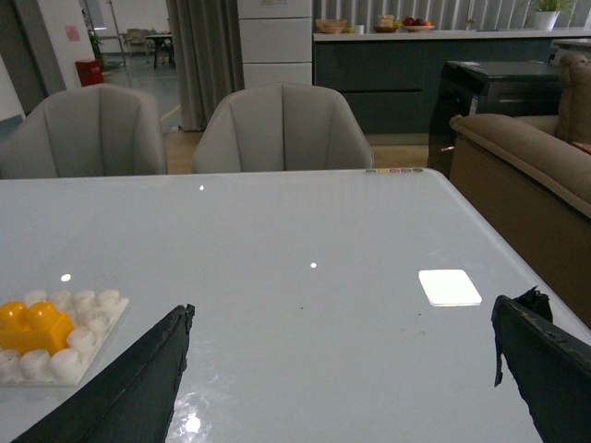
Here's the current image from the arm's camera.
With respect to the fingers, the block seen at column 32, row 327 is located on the left.
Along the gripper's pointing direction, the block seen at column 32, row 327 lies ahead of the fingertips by 0.20 m.
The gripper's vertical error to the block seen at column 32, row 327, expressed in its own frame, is 0.21 m down.
